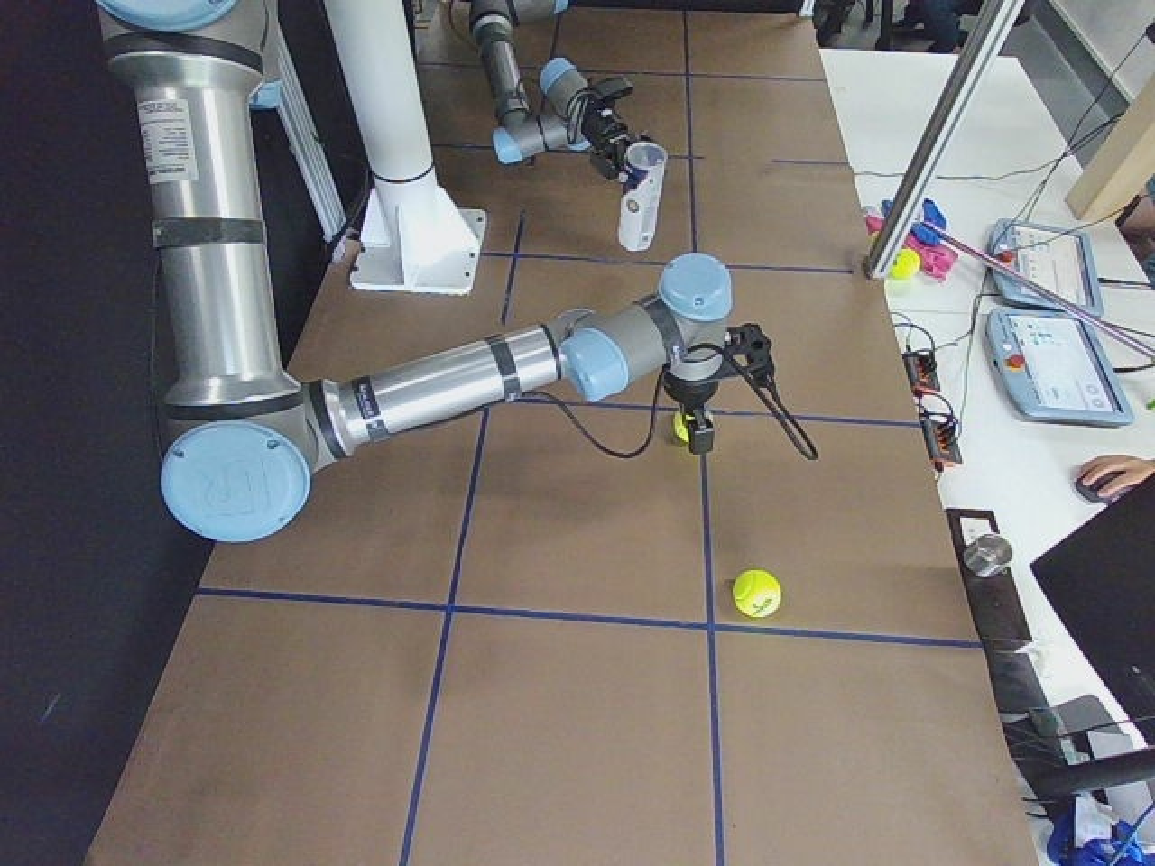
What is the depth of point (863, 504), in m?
1.125
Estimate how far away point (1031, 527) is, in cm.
121.4
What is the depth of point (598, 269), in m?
1.454
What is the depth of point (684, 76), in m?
1.938
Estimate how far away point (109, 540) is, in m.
0.964
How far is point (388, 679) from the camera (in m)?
0.964
